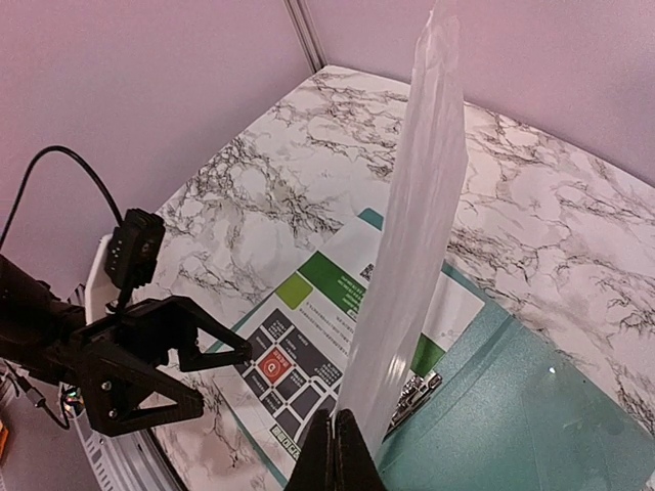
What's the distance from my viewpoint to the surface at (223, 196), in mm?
It's roughly 578 mm from the lens.
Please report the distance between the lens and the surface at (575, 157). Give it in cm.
About 41.8 cm.
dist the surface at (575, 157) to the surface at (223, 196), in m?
Roughly 0.571 m in a straight line.
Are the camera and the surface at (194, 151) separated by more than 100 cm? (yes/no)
No
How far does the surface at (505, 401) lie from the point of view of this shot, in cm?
29.6 cm.
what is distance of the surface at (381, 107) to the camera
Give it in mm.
It's about 587 mm away.
